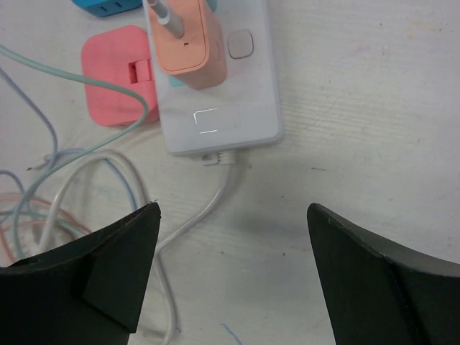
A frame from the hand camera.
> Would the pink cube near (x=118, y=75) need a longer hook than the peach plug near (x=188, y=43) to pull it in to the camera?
yes
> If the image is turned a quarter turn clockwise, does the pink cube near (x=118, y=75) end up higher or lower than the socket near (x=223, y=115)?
higher
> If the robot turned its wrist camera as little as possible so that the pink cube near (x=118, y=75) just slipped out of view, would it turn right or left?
right
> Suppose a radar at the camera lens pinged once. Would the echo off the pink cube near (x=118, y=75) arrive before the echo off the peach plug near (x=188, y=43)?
no
